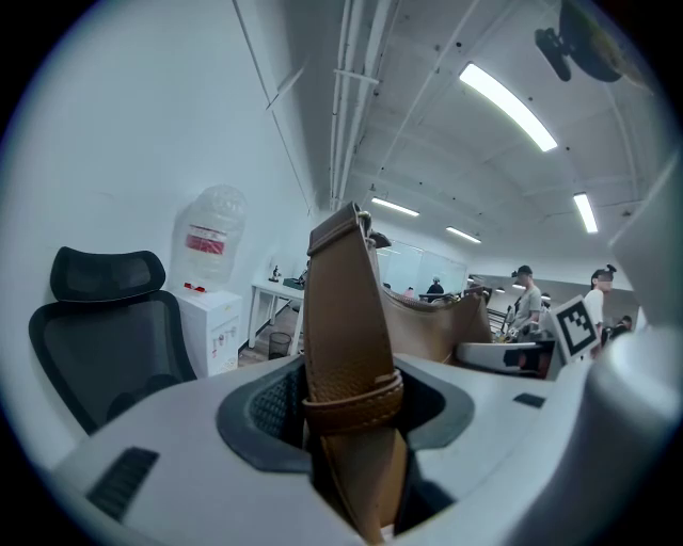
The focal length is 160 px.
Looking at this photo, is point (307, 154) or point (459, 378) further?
point (307, 154)

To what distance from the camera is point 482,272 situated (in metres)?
4.274

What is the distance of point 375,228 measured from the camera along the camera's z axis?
4728 millimetres

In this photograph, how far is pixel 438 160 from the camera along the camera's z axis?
8.835 ft

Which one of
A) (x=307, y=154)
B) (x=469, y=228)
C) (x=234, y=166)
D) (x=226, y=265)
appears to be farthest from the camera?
(x=469, y=228)

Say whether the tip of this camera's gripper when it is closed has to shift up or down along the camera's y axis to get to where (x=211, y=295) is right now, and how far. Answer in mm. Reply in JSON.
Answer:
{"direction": "down", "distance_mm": 55}

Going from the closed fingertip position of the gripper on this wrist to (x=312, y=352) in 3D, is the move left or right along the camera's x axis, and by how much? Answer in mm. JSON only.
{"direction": "left", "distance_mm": 24}

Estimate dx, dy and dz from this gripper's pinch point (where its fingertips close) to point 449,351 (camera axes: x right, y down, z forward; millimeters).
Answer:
(111, 34, 39)

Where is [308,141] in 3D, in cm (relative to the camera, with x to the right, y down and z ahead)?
(-48.6, -188.6, 187.3)

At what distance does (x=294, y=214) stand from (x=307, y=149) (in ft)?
3.288

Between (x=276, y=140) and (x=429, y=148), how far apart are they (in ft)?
9.724

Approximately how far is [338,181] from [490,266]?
511.8 cm

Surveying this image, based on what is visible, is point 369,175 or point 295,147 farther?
point 369,175

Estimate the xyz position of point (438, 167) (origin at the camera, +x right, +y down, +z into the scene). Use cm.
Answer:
(213.1, -238.1, 291.1)

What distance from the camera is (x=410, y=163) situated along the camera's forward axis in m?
3.119

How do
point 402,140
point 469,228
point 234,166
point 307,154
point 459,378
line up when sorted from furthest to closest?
point 469,228
point 402,140
point 307,154
point 234,166
point 459,378

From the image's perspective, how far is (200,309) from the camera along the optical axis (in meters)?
0.534

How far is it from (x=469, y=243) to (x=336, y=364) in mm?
6462

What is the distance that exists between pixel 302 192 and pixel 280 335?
2194mm

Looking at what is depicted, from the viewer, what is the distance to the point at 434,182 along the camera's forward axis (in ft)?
11.269

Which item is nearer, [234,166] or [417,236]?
[234,166]

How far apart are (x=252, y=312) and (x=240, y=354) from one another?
46.6 centimetres

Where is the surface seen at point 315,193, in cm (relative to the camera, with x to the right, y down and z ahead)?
(-64.1, -184.9, 344.1)

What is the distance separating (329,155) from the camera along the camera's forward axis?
276.5cm

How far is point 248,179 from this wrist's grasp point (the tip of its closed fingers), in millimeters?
1348

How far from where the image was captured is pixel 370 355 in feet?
0.223

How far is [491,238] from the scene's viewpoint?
403.1 centimetres
